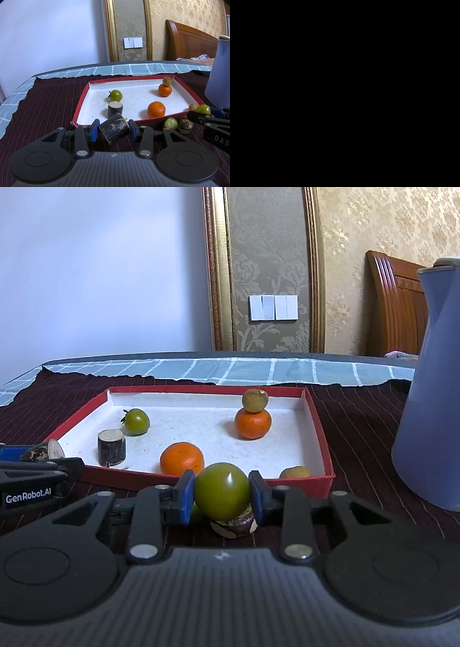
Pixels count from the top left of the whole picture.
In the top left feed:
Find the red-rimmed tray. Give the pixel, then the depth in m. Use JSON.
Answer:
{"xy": [80, 106], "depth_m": 0.264}

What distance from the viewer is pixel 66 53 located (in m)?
0.824

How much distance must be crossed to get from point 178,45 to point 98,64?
2.744 feet

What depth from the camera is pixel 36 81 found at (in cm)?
50.4

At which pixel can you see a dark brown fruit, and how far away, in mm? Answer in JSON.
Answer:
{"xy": [185, 124], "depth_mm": 184}

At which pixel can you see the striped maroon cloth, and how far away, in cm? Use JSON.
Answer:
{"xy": [43, 100], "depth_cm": 35.0}

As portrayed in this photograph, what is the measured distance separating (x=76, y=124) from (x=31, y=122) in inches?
7.57

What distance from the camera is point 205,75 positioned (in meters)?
0.408

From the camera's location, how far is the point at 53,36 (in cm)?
71.0

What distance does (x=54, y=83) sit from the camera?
1.558 feet

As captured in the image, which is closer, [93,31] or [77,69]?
[77,69]

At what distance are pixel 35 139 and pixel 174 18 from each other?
4.725 ft

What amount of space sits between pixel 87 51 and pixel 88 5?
0.428 meters

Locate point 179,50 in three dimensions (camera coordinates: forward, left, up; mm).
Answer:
(880, -667, 463)

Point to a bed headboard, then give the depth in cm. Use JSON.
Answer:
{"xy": [186, 41], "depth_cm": 89.2}

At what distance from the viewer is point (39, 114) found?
28.5 cm

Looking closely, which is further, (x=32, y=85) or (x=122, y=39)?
(x=122, y=39)

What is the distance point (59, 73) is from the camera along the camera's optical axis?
1.957 ft

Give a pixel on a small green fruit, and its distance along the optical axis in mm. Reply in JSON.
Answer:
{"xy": [170, 123], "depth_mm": 190}

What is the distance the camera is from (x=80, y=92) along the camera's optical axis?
1.215 feet

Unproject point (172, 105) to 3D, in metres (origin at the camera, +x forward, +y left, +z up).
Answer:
(0.267, -0.162, -0.028)

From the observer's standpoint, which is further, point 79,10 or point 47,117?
point 79,10
